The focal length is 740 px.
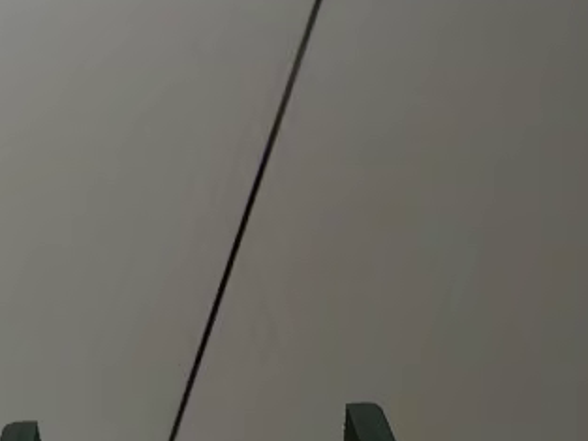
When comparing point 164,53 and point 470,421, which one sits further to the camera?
point 470,421

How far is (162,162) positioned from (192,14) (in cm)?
9.0

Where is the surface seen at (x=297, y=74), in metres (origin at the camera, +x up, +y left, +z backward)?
(0.087, -0.001, -0.447)

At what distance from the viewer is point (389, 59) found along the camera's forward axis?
0.45 m

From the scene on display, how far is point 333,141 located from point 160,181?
10.7cm

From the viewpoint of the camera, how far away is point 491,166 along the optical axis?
46.5 centimetres

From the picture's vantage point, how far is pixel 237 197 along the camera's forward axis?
0.46 metres

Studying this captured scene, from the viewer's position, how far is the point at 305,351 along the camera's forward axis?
1.550 feet

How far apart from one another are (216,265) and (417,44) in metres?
0.18

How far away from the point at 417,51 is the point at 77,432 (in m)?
0.32

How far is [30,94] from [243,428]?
0.818ft

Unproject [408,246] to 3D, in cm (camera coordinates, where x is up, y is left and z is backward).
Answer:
(-1.6, -6.8, -46.8)

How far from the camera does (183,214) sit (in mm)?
453

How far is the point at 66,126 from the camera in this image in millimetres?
436

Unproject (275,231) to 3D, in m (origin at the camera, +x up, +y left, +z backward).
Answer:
(-0.007, 0.013, -0.460)

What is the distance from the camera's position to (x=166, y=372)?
0.47 m

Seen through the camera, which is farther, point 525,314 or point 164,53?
point 525,314

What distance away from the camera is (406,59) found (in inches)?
17.77

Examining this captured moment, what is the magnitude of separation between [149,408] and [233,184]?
0.505ft

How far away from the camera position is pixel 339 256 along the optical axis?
466 mm

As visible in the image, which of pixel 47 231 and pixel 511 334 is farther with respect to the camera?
pixel 511 334
